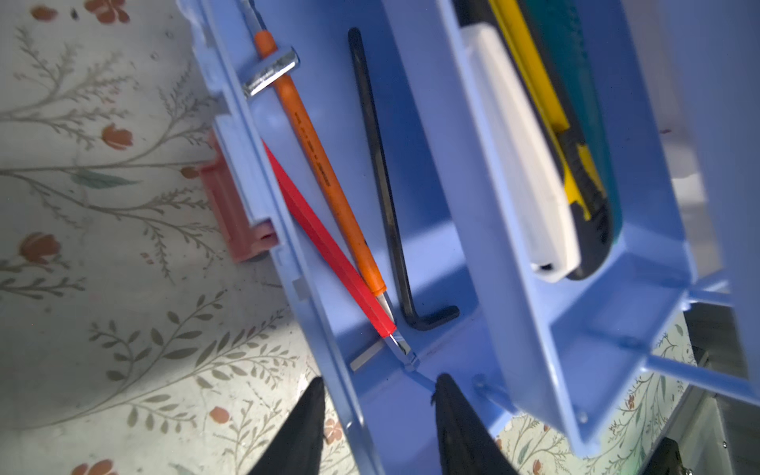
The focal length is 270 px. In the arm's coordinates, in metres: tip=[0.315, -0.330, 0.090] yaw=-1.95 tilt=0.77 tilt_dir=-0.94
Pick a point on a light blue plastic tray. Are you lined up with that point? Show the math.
Light blue plastic tray: at (536, 329)
Spot straight below the gripper: (320, 348)
Offset right in the picture ≈ 0.034 m
Offset up in the picture ≈ 0.022 m
Picture right, in the arm's axes = (cos(yaw), sin(yaw)) = (cos(-1.95), sin(-1.95)) = (-0.370, -0.929)
Picture up, in the arm's axes = (-sin(yaw), cos(yaw)) = (0.929, -0.370)
Move = offset right × picture right + offset up × picture up = 0.034 × (-0.370, -0.929) + 0.022 × (0.929, -0.370) = (0.008, -0.040) m
Target = tip + move = (0.315, -0.330) + (0.008, -0.040) = (0.323, -0.370) m
Length of the move = √(0.008² + (-0.040)²) = 0.041 m
Lined up (within 0.02 m)? 0.041 ≥ 0.02, so no
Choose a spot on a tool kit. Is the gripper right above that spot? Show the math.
Tool kit: at (439, 142)
Spot straight below the gripper: (320, 348)
Offset right in the picture ≈ 0.009 m
Offset up in the picture ≈ 0.078 m
Picture right, in the arm's axes = (cos(yaw), sin(yaw)) = (cos(-1.95), sin(-1.95)) = (-0.370, -0.929)
Picture up, in the arm's axes = (-sin(yaw), cos(yaw)) = (0.929, -0.370)
Move = offset right × picture right + offset up × picture up = 0.009 × (-0.370, -0.929) + 0.078 × (0.929, -0.370) = (0.069, -0.037) m
Target = tip + move = (0.315, -0.330) + (0.069, -0.037) = (0.384, -0.367) m
Length of the move = √(0.069² + (-0.037)²) = 0.078 m
Lined up (within 0.02 m)? 0.078 ≥ 0.02, so no
